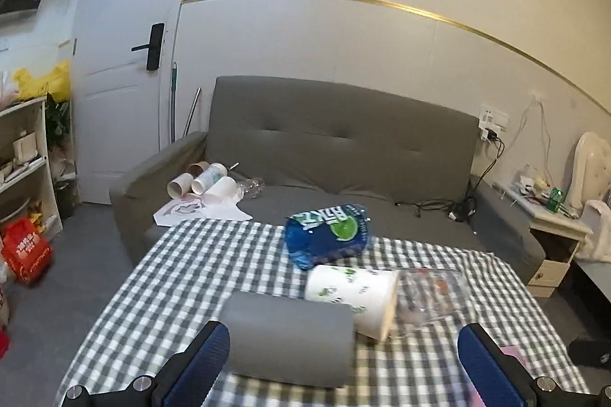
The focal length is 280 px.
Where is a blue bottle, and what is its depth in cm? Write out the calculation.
Position in the image: (336, 232)
Edge pixels: (286, 246), (368, 223)
Size in the image = √((368 − 286)² + (246 − 223)²) = 85 px
Real size ≈ 11.1 cm
Distance from the camera = focal length × real size ÷ size in the image = 280 × 11.1 ÷ 85 = 36.6 cm
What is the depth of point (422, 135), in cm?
106.9
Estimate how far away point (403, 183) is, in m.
1.13
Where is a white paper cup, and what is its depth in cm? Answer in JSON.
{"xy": [180, 185], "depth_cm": 87.4}
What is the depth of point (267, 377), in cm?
19.4
